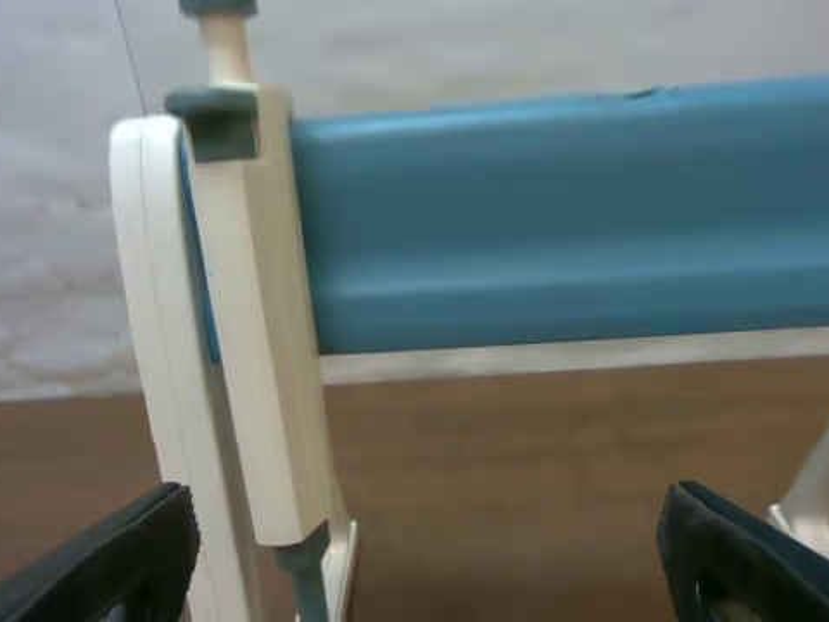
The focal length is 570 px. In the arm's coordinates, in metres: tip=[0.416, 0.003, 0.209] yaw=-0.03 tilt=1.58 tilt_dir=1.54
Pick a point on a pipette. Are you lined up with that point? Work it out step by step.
Pipette: at (266, 348)
Where the gripper would land if lowered straight down: below the image
Error right in the image ~ -0.042 m
Error up in the image ~ 0.052 m
Image right, in the arm's axes = (cos(yaw), sin(yaw)) = (cos(-0.03), sin(-0.03)) = (1.000, -0.030)
Image up, in the arm's axes = (-sin(yaw), cos(yaw)) = (0.030, 1.000)
Move = error right * image right + error up * image up = -0.042 * (1.000, -0.030) + 0.052 * (0.030, 1.000) = (-0.040, 0.053) m
Target = tip + move = (0.416, 0.003) + (-0.040, 0.053) = (0.376, 0.056) m
Length of the move = sqrt((-0.040)**2 + 0.053**2) = 0.066 m
Lined up (within 0.02 m)? 0.066 >= 0.02, so no
